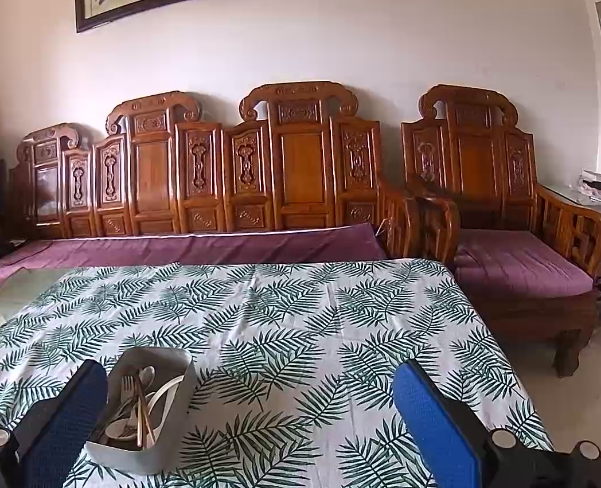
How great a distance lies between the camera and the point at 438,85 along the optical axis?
1440mm

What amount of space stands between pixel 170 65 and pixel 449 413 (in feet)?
5.899

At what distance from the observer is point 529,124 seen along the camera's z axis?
145.6cm

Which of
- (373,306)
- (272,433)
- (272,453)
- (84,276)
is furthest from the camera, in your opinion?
(84,276)

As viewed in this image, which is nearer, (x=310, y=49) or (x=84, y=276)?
(x=84, y=276)

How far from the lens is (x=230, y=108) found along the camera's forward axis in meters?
1.543

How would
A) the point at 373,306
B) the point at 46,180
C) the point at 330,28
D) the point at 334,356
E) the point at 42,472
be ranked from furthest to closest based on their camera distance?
1. the point at 46,180
2. the point at 330,28
3. the point at 373,306
4. the point at 334,356
5. the point at 42,472

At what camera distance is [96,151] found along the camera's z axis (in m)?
1.577

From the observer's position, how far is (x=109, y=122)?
5.054ft

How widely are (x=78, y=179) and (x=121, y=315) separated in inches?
50.96

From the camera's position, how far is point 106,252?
4.538ft

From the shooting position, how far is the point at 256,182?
61.08 inches

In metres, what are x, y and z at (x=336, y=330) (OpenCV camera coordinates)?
(0.071, 0.161, 0.655)

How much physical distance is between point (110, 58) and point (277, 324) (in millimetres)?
1660

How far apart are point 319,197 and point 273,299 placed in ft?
2.785

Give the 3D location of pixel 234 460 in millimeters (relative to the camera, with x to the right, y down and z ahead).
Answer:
(-76, 272, 380)

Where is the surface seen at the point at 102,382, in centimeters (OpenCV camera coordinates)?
(-6.5, 4.6, 9.7)

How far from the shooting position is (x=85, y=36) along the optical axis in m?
1.415

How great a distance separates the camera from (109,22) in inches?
54.80

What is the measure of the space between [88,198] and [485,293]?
1.836 meters

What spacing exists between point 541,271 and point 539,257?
0.458 feet

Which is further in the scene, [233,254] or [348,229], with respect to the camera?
[348,229]

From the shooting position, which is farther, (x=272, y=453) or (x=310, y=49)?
(x=310, y=49)
